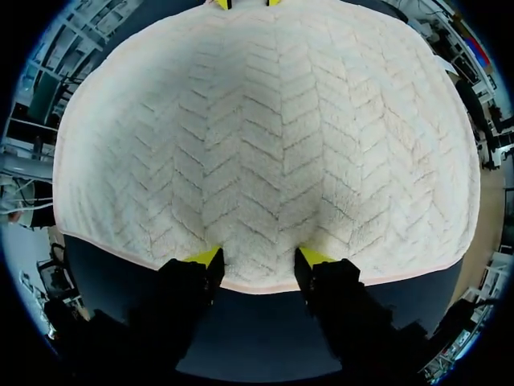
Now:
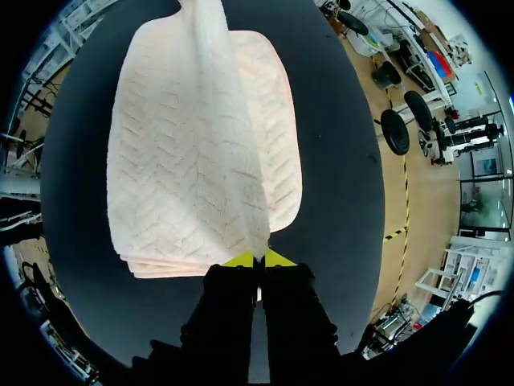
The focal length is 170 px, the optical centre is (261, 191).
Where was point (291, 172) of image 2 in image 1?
[380, 120]
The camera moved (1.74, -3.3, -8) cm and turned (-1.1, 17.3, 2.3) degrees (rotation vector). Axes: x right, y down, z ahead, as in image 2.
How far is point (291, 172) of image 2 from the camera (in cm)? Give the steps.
Match in image 1: (380, 120)
Lens distortion: too large to triangulate
Depth by eye ≈ 19.0 cm
